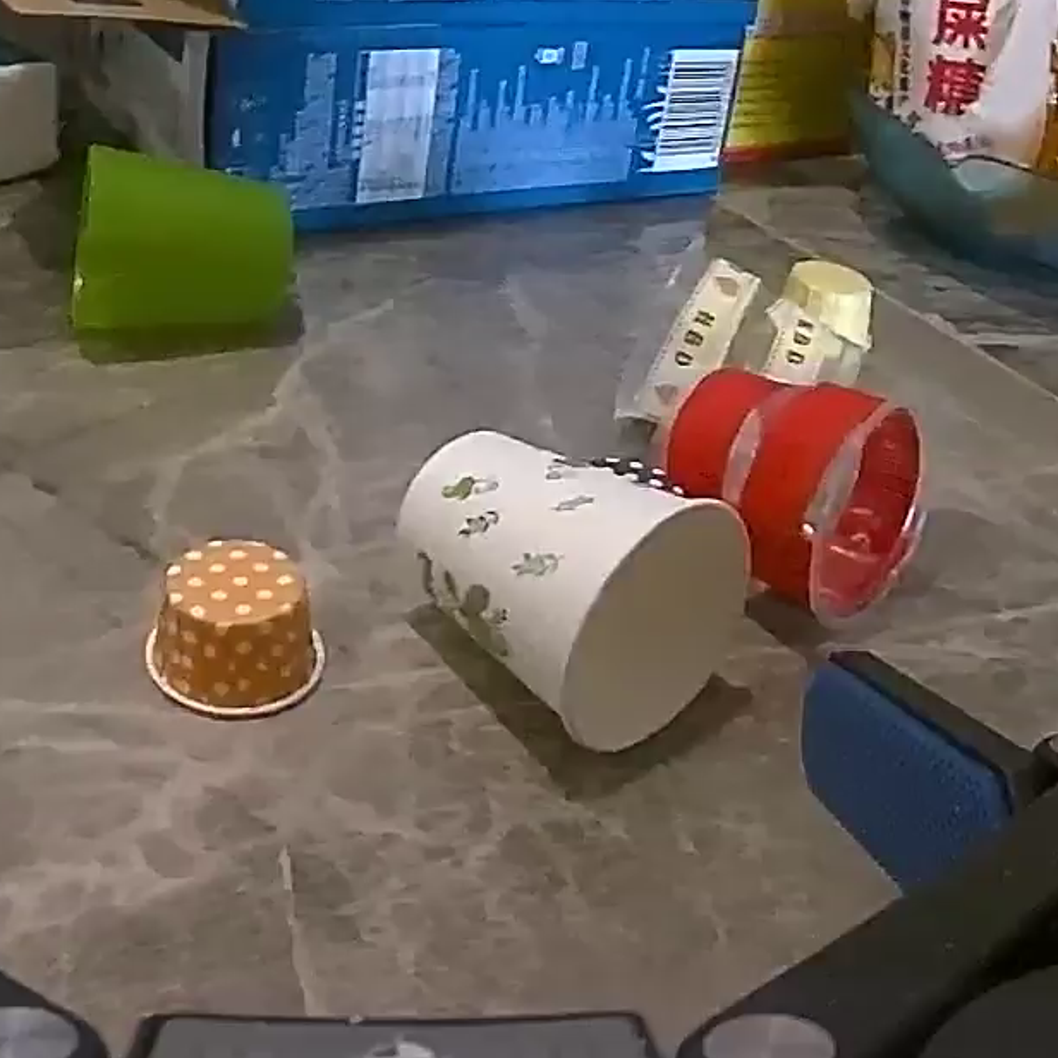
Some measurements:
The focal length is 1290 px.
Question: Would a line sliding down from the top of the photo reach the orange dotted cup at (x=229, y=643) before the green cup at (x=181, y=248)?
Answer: No

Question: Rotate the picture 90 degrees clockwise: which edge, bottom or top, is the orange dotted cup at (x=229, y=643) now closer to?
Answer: Top

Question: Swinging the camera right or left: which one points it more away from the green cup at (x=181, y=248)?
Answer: Right

